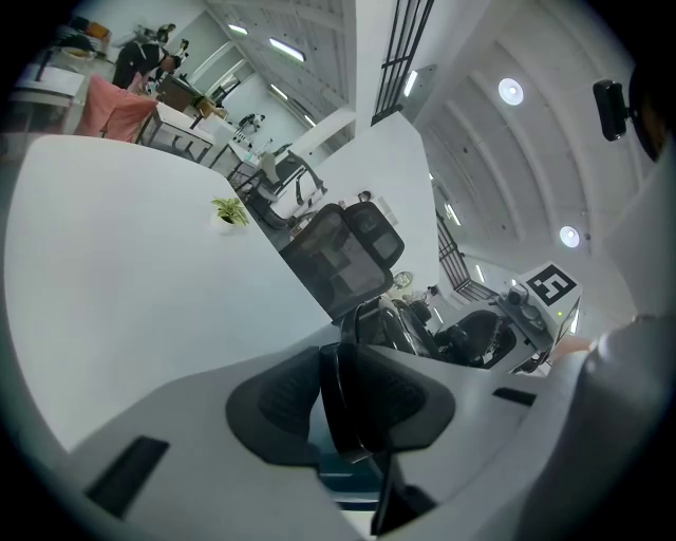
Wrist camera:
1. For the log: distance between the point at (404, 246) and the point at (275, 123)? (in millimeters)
around 6449 millimeters
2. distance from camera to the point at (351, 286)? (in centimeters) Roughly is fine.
around 78 centimeters
